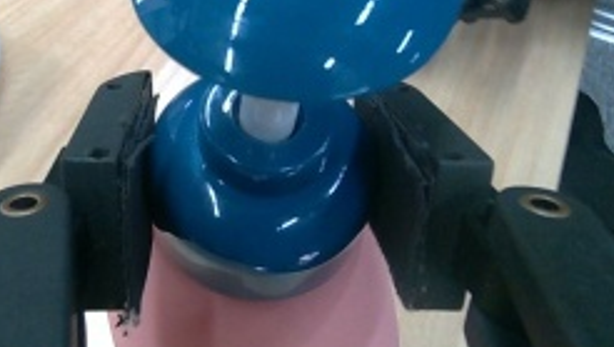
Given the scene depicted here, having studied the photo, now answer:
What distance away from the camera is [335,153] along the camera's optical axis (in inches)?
3.71

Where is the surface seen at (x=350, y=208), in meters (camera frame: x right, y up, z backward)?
(0.007, -0.006, -0.096)

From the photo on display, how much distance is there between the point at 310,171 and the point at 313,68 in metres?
0.028

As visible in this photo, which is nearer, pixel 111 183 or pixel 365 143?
pixel 111 183

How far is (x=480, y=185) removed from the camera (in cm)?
8.4

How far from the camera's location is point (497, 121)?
30.6cm

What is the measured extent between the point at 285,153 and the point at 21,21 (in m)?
0.285

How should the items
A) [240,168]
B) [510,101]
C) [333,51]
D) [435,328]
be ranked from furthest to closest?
[510,101], [435,328], [240,168], [333,51]

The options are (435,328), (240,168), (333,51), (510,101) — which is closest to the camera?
(333,51)

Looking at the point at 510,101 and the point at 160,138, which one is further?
the point at 510,101

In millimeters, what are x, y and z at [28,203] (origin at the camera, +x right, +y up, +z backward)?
(-38, -4, -71)

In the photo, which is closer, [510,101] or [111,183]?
[111,183]

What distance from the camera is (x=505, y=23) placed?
0.342 meters

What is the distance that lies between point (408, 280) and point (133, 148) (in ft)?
0.161

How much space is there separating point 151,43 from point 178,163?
0.767ft

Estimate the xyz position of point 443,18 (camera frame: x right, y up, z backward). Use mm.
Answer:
(16, 19, -69)

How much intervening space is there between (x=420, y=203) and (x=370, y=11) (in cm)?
3.3

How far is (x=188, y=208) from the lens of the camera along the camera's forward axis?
9.1cm

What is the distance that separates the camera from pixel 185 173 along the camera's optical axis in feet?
0.300

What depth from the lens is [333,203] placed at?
94 mm

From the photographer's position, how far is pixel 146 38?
0.999 ft

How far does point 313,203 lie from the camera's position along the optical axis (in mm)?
92
